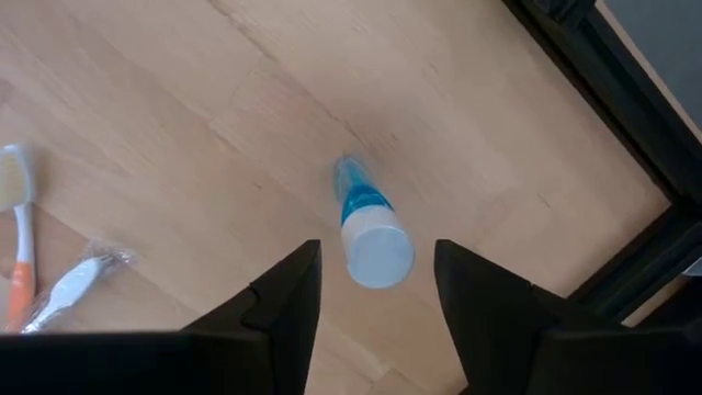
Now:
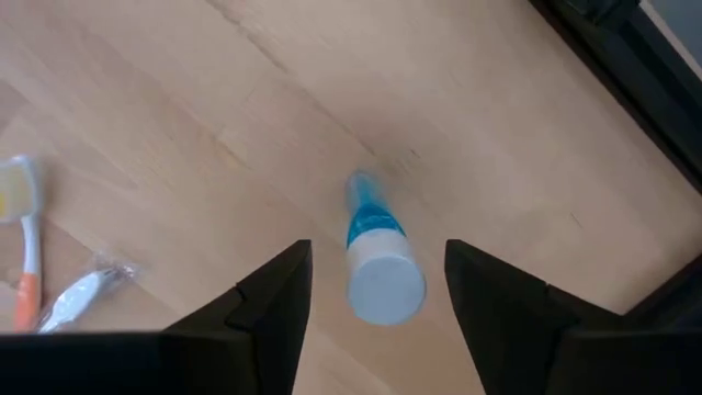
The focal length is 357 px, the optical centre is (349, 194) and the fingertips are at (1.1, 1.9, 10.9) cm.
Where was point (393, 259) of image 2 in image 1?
[384, 229]
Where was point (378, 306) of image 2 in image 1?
[372, 270]
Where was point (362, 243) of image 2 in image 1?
[356, 218]
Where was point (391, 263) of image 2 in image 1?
[382, 233]
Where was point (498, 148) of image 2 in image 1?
[473, 134]
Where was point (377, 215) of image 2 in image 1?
[368, 193]
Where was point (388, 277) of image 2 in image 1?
[381, 244]
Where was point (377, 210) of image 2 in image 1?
[367, 189]
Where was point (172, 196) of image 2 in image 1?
[166, 183]
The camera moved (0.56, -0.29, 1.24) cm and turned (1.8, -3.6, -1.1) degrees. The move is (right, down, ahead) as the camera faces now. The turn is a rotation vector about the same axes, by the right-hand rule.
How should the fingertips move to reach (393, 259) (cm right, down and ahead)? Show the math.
Match in image 1: (384, 229)
Lens distortion: small
With the camera's turn undone = (384, 229) rotated by (-1.8, 3.6, 1.1) degrees = (406, 242)
Parallax in y = 242 − 259 = -17 px
Pixels from centre = 242 − 194 = 48 px
Depth = (focal length × move down − pixels from centre × move ahead) ÷ parallax = (357 × (-0.29) − 48 × 1.24) ÷ (-17) = (-103.53 − 59.52) ÷ (-17) = -163.05 ÷ (-17) = 9.6 cm
Right of the camera = (x − centre x) × depth ÷ focal length = (393 − 349) × 9.6 ÷ 357 = 1.2 cm
Down from the camera = (y − centre y) × depth ÷ focal length = (259 − 194) × 9.6 ÷ 357 = 1.7 cm
Offset = (right, down, depth) − fingertips = (1.2, 1.7, 9.6) − (1.1, 1.9, 10.9) = (0.1, -0.2, -1.3) cm
Between the fingers? yes
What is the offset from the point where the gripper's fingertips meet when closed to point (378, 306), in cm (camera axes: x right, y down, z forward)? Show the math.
Match in image 1: (372, 270)
Lens distortion: small
With the camera's turn undone = (372, 270) rotated by (-1.8, 3.6, 1.1) degrees = (393, 283)
Parallax in y = 283 − 306 = -23 px
Pixels from centre = 283 − 194 = 89 px
Depth = (focal length × move down − pixels from centre × move ahead) ÷ parallax = (357 × (-0.29) − 89 × 1.24) ÷ (-23) = (-103.53 − 110.36) ÷ (-23) = -213.89 ÷ (-23) = 9.3 cm
Right of the camera = (x − centre x) × depth ÷ focal length = (378 − 349) × 9.3 ÷ 357 = 0.8 cm
Down from the camera = (y − centre y) × depth ÷ focal length = (306 − 194) × 9.3 ÷ 357 = 2.9 cm
Offset = (right, down, depth) − fingertips = (0.8, 2.9, 9.3) − (1.1, 1.9, 10.9) = (-0.3, 1.0, -1.6) cm
Between the fingers? yes
